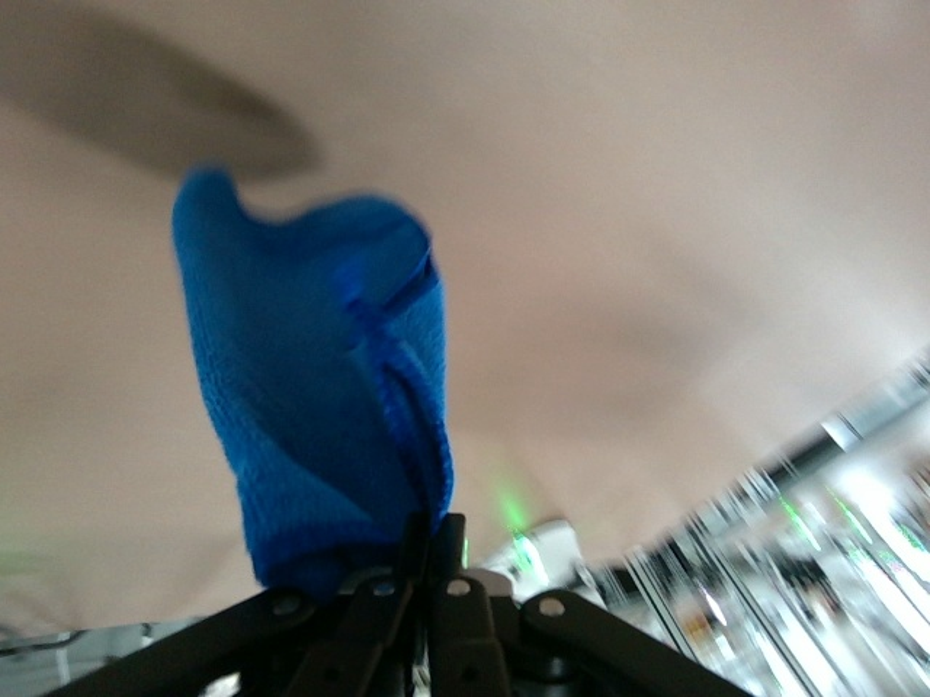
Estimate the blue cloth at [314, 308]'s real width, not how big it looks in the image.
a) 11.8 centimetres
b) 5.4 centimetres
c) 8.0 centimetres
c
